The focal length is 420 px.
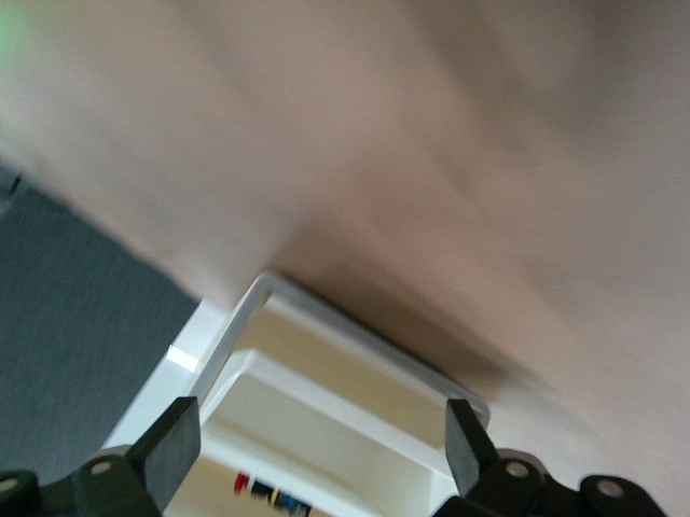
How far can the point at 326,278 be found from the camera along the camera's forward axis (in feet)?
1.14

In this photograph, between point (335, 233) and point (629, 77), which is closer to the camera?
point (629, 77)

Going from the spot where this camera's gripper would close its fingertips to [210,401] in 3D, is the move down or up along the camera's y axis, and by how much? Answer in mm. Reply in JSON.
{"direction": "down", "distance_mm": 53}

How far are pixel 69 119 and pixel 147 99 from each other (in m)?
0.13

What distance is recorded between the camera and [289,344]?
0.40 m

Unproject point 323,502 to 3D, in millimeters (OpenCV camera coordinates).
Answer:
(-22, 212, 367)

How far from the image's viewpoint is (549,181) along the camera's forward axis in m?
0.14

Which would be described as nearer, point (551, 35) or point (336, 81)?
point (551, 35)

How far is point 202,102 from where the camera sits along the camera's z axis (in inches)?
8.09

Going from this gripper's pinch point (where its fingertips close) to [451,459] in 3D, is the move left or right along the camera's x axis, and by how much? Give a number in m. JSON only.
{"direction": "right", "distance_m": 0.045}

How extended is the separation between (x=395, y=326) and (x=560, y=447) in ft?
0.85

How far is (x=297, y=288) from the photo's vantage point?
1.320ft

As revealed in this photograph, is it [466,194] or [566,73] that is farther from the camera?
[466,194]

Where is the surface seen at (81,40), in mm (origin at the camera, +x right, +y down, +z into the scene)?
(-134, -112, 208)

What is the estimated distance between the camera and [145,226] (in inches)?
19.40

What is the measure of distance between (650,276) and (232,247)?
329mm

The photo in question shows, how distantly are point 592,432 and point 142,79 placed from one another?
424mm

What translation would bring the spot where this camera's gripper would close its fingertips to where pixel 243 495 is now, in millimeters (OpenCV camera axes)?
(-93, 166, 241)

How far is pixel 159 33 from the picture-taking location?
0.17 metres

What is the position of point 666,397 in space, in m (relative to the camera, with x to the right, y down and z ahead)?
(0.183, 0.077, 0.238)

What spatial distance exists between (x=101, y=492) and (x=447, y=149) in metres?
0.14

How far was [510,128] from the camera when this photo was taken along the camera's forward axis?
133 mm

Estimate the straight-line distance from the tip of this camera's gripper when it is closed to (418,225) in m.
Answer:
0.10

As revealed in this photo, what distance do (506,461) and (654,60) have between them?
10.5cm

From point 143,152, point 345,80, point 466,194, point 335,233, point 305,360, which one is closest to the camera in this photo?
point 345,80

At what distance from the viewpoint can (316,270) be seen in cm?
34.2

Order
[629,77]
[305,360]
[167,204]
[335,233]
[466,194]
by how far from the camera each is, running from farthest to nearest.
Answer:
[305,360]
[167,204]
[335,233]
[466,194]
[629,77]
